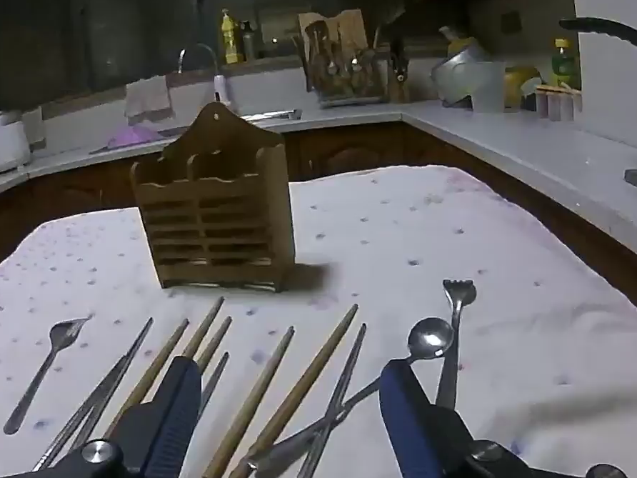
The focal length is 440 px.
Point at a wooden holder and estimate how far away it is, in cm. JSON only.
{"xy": [215, 209], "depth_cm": 42.0}
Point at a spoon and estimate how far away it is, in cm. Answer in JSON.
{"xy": [429, 338], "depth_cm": 30.5}
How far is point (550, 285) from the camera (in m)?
0.344
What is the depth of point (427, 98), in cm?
181.6
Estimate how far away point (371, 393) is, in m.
0.276
